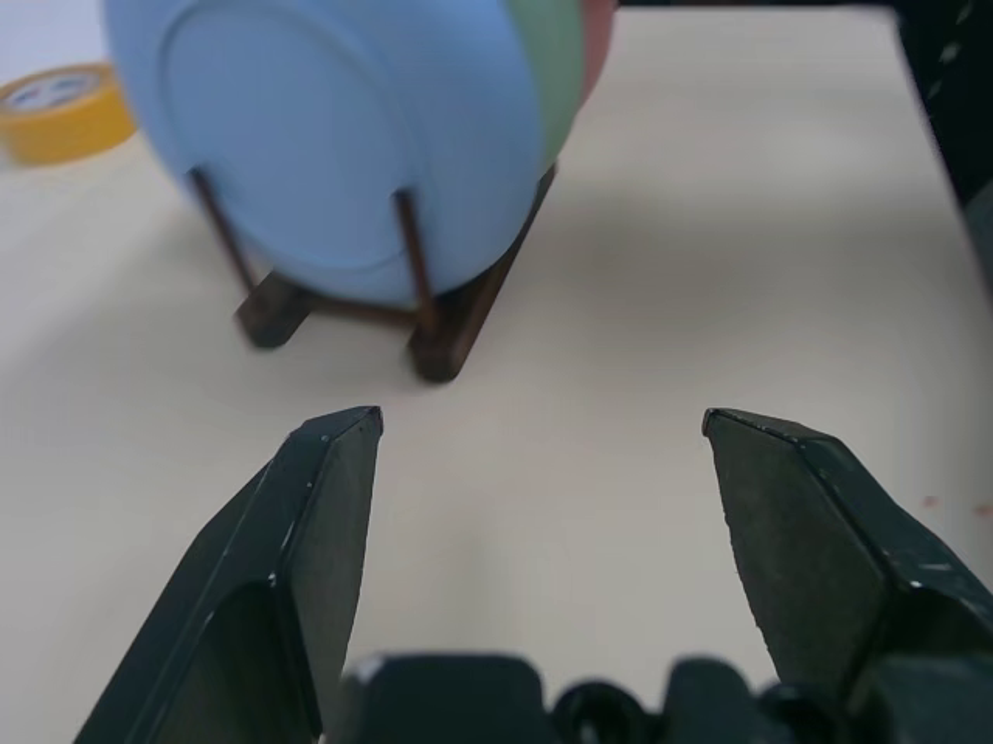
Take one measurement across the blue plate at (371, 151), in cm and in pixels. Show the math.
True size ≈ 15.4 cm
Endpoints: (159, 151), (542, 151)
Size in the image = 542 − 159 = 383 px
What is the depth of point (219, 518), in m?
0.066
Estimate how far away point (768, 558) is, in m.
0.082
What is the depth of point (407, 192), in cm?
22.1
